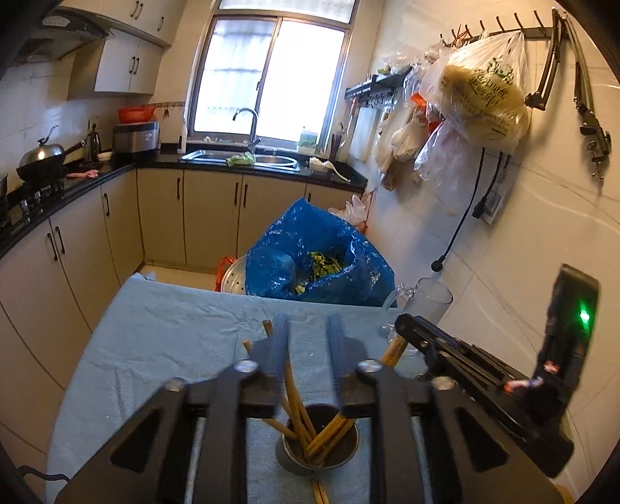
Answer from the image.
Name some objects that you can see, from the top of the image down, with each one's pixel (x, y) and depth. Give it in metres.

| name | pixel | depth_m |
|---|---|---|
| white plastic bag | [412, 82] | 0.544 |
| silver faucet | [253, 140] | 1.555 |
| silver rice cooker | [136, 142] | 1.004 |
| white plastic bag | [407, 142] | 0.723 |
| white plastic bag | [382, 151] | 0.917 |
| white plastic bag | [447, 161] | 0.520 |
| stainless steel sink | [266, 162] | 1.401 |
| white plastic bag | [355, 212] | 1.149 |
| blue plastic bag | [280, 259] | 0.722 |
| wooden chopstick | [392, 354] | 0.207 |
| wooden chopstick | [349, 423] | 0.211 |
| wooden chopstick | [275, 424] | 0.164 |

